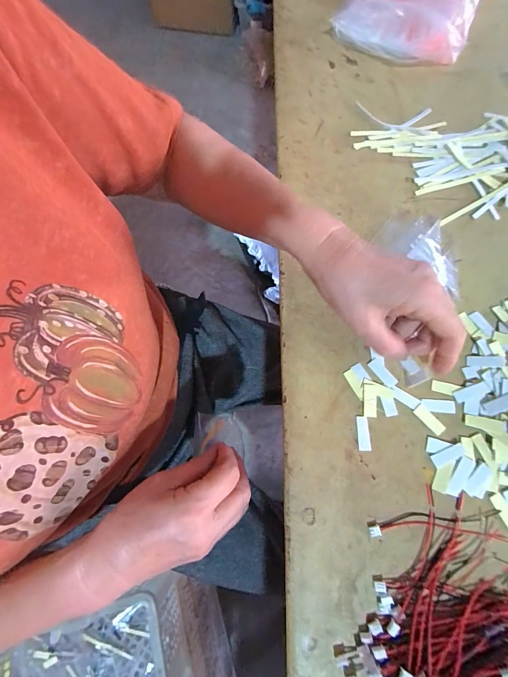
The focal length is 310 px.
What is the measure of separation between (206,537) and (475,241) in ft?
1.23

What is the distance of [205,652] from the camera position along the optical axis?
0.67m

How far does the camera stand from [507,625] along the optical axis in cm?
21.4

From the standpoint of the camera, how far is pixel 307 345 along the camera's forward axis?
28.8cm

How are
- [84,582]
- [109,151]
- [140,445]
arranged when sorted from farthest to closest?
[140,445], [109,151], [84,582]

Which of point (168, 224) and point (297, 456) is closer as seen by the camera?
point (297, 456)

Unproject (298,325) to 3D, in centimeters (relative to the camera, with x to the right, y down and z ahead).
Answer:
(4.3, -1.2, 29.5)

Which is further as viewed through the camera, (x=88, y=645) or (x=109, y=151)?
(x=88, y=645)

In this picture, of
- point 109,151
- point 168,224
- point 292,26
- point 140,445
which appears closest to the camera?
point 109,151

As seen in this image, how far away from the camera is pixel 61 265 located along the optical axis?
0.21m

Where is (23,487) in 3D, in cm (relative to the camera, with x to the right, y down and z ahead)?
(-16.4, 10.6, 21.8)

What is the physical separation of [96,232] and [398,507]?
0.33 metres

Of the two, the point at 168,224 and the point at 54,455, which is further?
the point at 168,224

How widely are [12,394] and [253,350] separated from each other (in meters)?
0.33

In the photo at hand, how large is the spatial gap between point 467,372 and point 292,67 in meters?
0.43

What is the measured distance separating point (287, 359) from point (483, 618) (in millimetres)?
232

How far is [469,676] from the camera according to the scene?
203 mm

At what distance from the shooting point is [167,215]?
122.0cm

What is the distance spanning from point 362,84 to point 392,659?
1.869 ft

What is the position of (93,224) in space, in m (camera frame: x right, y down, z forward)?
(-0.128, -0.091, 0.244)

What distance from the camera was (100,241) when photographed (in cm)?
24.6

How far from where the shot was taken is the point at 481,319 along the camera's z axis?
0.29 m

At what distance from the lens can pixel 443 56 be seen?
0.38 m
